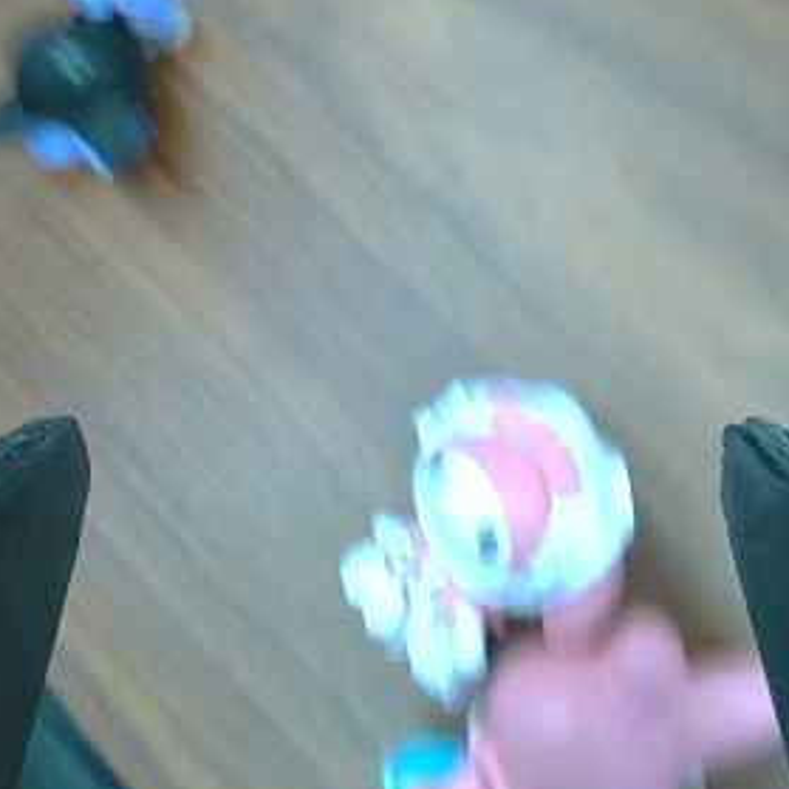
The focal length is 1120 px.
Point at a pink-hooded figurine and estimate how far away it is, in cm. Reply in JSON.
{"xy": [518, 530], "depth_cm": 21.8}
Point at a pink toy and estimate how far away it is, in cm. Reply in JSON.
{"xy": [589, 753], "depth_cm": 20.8}
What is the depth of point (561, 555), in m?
0.215
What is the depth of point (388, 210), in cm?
28.3
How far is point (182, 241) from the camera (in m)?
0.296
